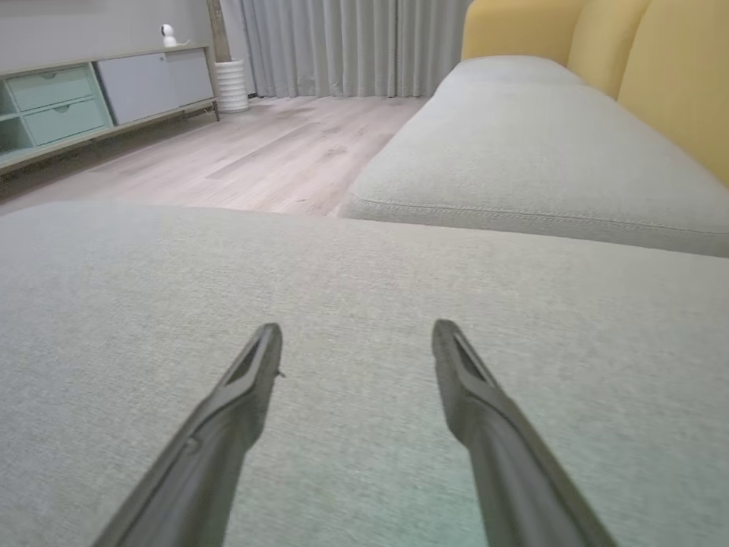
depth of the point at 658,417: 0.166 m
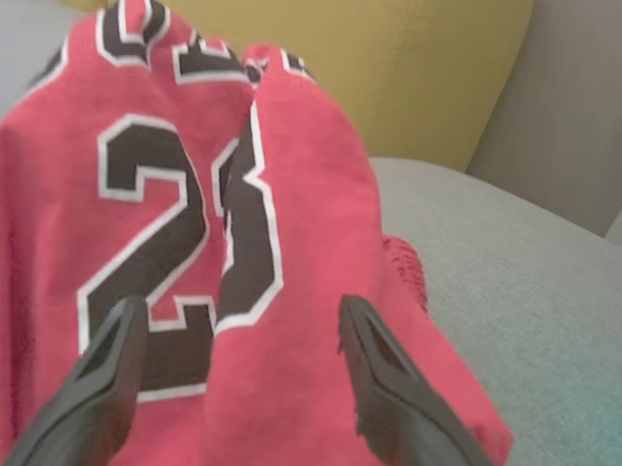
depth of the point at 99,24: 0.142 m
